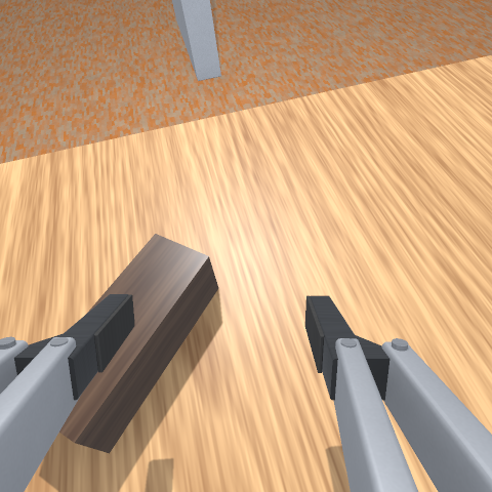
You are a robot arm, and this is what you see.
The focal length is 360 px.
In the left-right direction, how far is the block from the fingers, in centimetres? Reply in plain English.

Should be 3.4 cm to the left.

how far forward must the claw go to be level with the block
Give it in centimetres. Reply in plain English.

I'd say 2.3 cm.

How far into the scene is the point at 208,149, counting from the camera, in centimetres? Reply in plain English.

About 30.5 cm from the camera.

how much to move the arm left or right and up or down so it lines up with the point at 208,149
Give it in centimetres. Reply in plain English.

Adjust 2.5 cm to the left and 6.5 cm up.

